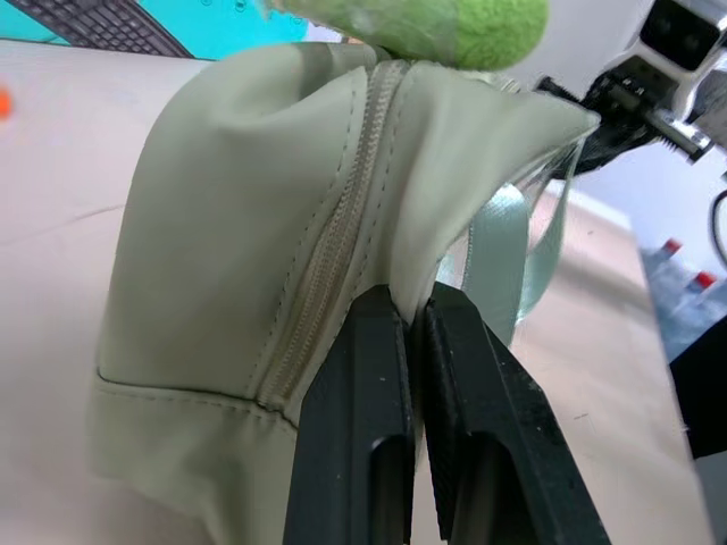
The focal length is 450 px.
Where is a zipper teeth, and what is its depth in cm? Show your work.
Pixel: (332, 256)
Edge pixels: (281, 396), (397, 61)
Size in pixels = sqrt((397 - 281)^2 + (396 - 61)^2) = 355 px
Actual size: about 8.3 cm
Depth = focal length * actual size / size in pixels = 450 * 8.3 / 355 = 10.5 cm
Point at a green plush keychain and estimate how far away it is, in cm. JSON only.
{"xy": [468, 34], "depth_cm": 10.4}
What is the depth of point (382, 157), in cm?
9.6
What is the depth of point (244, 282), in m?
0.104
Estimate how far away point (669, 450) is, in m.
0.280
